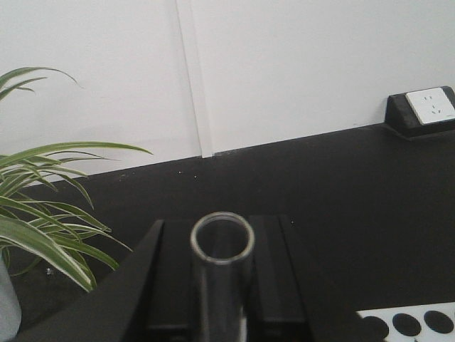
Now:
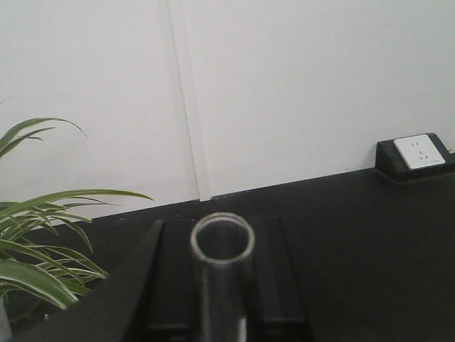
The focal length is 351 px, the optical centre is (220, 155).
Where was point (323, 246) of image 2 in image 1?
[329, 203]
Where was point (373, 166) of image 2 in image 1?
[383, 121]
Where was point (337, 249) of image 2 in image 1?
[343, 205]
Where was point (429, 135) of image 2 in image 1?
[443, 88]
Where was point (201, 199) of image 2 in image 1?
[203, 156]
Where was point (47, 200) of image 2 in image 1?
[39, 153]
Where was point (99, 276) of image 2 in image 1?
[99, 232]
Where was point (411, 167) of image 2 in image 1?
[422, 122]
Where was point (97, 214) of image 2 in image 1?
[95, 169]
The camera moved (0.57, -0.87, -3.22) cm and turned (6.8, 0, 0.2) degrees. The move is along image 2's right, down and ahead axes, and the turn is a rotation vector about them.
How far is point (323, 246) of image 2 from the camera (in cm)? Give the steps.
Match in image 1: (329, 203)
Lens distortion: small
Corrected for the turn = (329, 203) rotated by (-6.8, 0, -0.2) degrees = (332, 246)
Shift in x = 332 − 323 = 9 px, too small to triangulate
Depth ≈ 63.5 cm
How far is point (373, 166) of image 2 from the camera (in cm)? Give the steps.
Match in image 1: (383, 121)
Lens distortion: small
Corrected for the turn = (383, 121) rotated by (-6.8, 0, -0.2) degrees = (382, 162)
Shift in x = 382 − 373 = 9 px, too small to triangulate
Depth ≈ 89.2 cm
